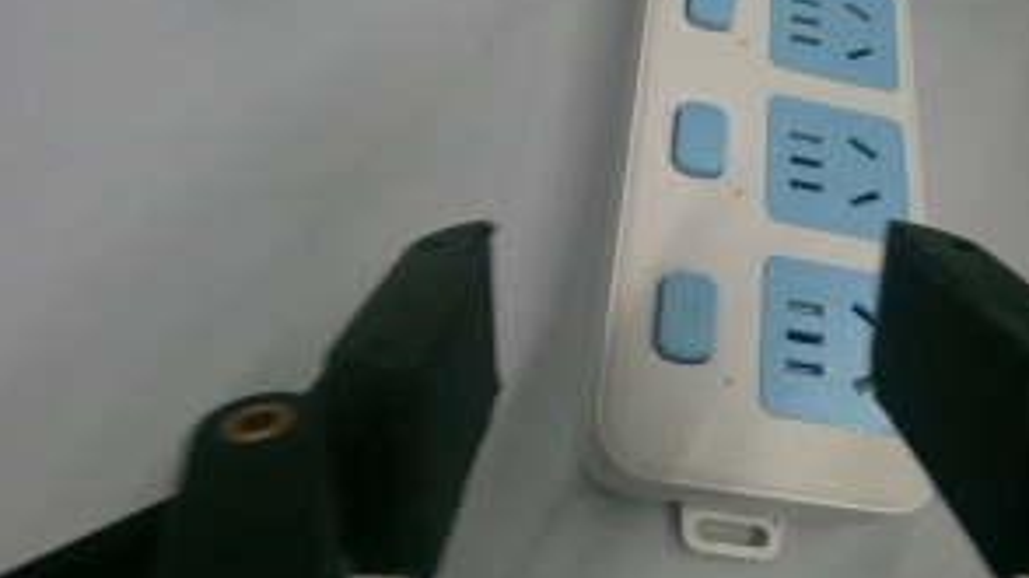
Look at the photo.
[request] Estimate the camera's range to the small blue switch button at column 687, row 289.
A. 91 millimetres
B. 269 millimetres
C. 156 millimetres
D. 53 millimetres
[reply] C. 156 millimetres
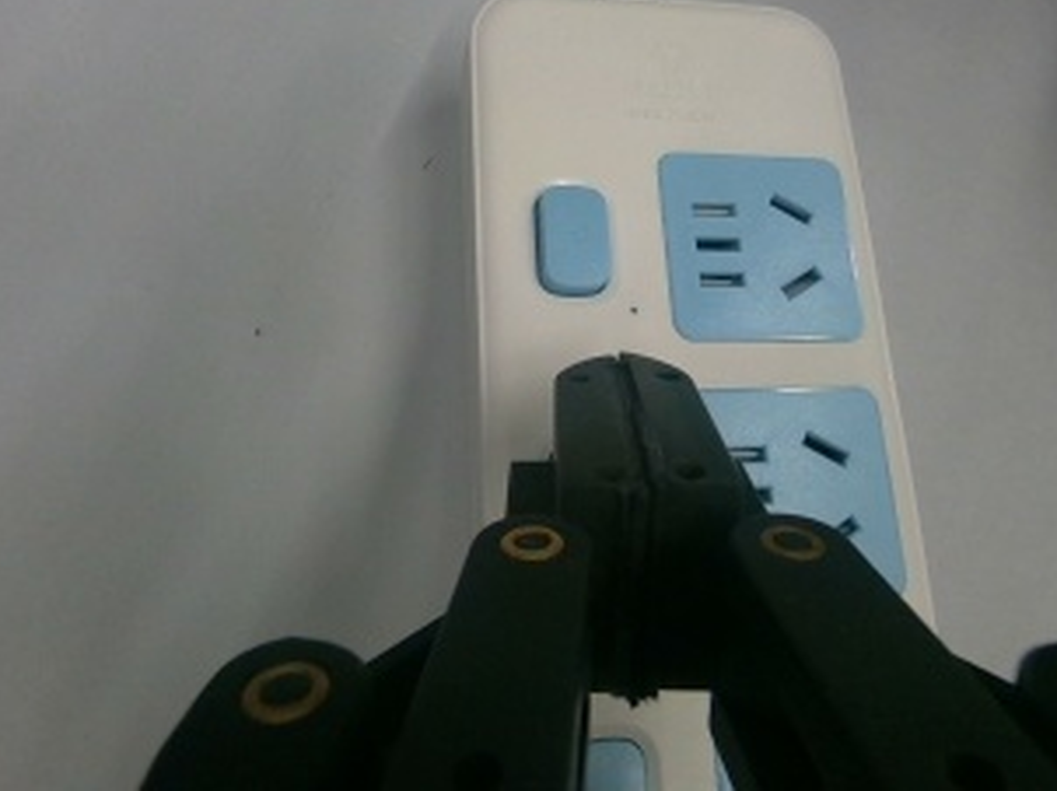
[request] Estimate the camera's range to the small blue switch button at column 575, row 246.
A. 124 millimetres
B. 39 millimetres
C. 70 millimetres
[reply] A. 124 millimetres
